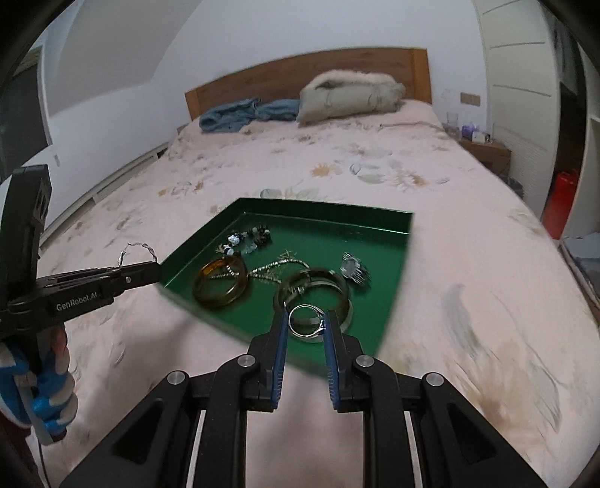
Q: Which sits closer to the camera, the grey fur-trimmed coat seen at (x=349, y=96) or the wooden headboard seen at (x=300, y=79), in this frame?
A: Of the two, the grey fur-trimmed coat seen at (x=349, y=96) and the wooden headboard seen at (x=300, y=79), the one nearest the camera is the grey fur-trimmed coat.
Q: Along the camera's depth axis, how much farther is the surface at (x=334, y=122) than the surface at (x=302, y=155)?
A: Taking the surface at (x=302, y=155) as the reference, the surface at (x=334, y=122) is farther away by 309 millimeters.
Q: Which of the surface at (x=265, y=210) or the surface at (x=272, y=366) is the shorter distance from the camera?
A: When the surface at (x=265, y=210) and the surface at (x=272, y=366) are compared by distance to the camera, the closer is the surface at (x=272, y=366).
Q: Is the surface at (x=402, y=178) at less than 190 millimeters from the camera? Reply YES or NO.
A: NO
